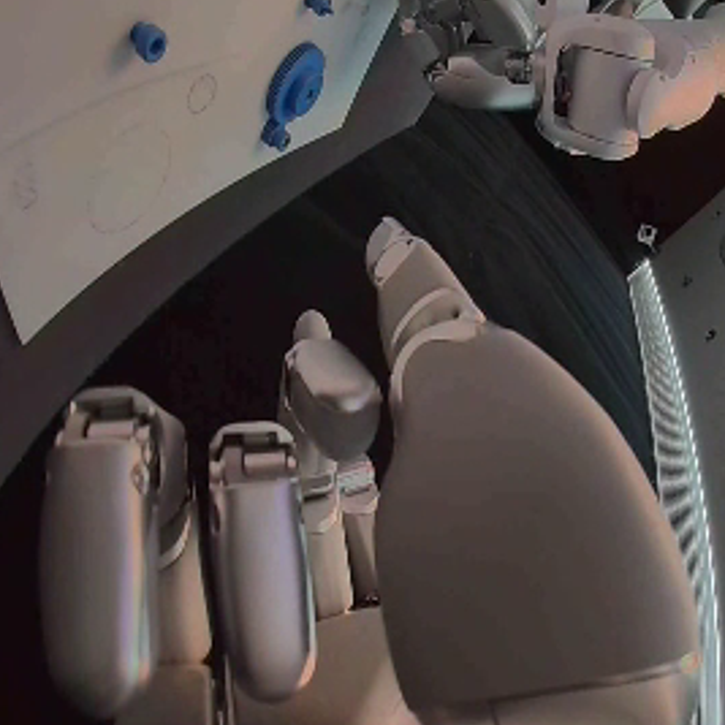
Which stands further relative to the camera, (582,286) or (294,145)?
(582,286)

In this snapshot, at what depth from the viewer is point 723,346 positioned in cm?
131.9

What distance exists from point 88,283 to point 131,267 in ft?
0.177

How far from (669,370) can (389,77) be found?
6.906ft

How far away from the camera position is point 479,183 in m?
1.663

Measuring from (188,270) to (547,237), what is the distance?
1.991 metres

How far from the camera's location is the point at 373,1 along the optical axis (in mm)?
281

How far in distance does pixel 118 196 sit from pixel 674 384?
90.49 inches

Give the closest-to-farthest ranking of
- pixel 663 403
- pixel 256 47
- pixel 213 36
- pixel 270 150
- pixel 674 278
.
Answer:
1. pixel 213 36
2. pixel 256 47
3. pixel 270 150
4. pixel 663 403
5. pixel 674 278

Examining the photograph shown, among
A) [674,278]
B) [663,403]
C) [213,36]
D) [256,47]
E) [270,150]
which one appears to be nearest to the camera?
[213,36]

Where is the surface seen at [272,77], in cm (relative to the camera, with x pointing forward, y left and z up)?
(25.2, 7.4, 17.7)

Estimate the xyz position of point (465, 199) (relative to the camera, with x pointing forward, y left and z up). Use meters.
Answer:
(1.508, -0.441, 0.580)

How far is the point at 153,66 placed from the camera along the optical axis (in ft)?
0.474

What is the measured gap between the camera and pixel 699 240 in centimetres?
193.4

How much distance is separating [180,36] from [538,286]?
1.663 m

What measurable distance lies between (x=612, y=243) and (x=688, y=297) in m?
0.925

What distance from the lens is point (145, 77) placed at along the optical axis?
145 mm

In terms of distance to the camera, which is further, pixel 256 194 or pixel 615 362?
pixel 615 362

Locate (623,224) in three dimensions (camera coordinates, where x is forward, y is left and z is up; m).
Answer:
(2.471, -2.134, 0.969)

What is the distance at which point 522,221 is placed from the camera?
1747mm

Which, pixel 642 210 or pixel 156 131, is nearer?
pixel 156 131

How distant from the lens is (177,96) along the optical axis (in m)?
0.185

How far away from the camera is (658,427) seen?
1.490 m
